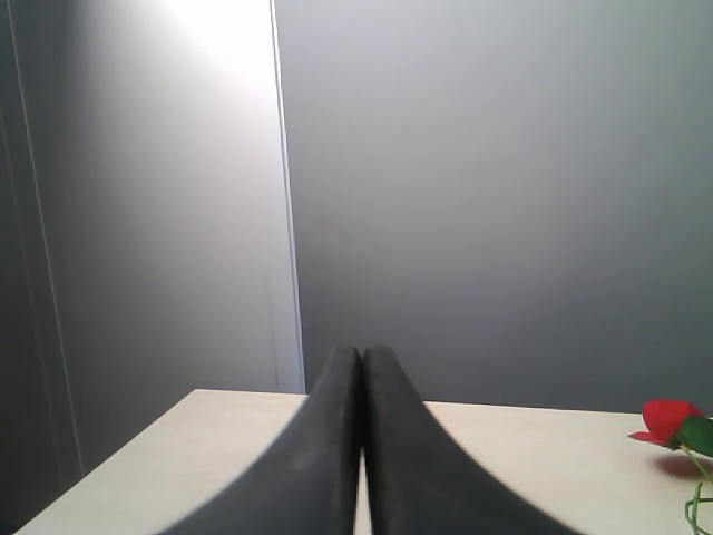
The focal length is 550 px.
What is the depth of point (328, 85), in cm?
75.5
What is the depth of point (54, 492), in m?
1.22
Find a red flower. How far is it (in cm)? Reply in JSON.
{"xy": [664, 415], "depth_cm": 56.3}
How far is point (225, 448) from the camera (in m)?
0.66
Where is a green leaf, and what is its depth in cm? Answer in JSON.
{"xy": [694, 434], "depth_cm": 53.9}
